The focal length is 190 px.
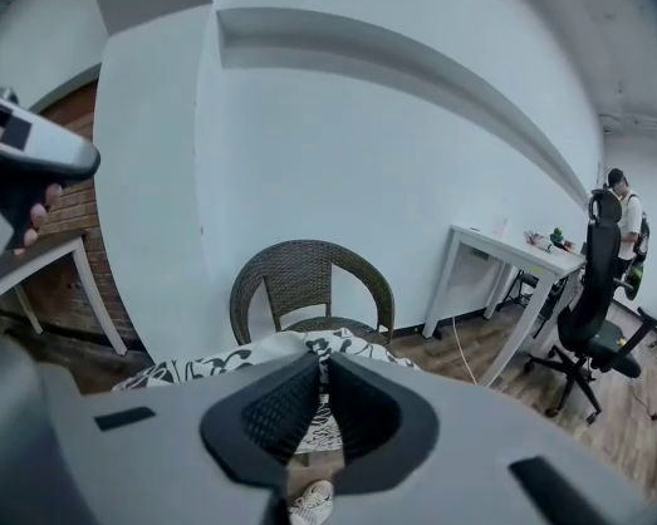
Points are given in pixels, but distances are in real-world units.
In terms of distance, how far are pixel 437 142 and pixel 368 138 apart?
1.198ft

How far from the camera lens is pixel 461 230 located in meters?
0.878

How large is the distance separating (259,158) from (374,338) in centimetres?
78.3

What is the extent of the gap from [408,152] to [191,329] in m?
1.169

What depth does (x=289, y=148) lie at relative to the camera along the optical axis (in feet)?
2.058

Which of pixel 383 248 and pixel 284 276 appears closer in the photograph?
pixel 284 276

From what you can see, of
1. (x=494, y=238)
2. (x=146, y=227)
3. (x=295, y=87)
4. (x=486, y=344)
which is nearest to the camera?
(x=146, y=227)

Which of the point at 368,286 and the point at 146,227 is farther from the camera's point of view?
the point at 368,286

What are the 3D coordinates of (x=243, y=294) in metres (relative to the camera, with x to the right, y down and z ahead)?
(-0.248, 0.094, 0.517)

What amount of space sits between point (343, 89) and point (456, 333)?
1.602m

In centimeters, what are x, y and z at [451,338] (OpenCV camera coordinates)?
(87.1, 53.6, 116.1)

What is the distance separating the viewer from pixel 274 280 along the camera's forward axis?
653mm

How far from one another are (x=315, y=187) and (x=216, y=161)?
38.6 centimetres

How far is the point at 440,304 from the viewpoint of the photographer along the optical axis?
3.524ft

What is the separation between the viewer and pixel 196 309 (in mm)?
595

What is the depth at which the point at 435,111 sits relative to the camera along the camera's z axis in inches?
26.46

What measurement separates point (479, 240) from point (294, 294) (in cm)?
89.1

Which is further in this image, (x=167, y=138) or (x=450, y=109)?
(x=450, y=109)

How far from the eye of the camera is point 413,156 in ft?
2.428

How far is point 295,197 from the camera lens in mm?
704

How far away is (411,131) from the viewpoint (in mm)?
693

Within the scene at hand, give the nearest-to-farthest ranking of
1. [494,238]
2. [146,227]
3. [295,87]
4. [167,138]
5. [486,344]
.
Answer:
1. [167,138]
2. [146,227]
3. [295,87]
4. [494,238]
5. [486,344]

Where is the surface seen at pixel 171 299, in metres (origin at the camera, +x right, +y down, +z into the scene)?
(-0.566, 0.136, 0.557)
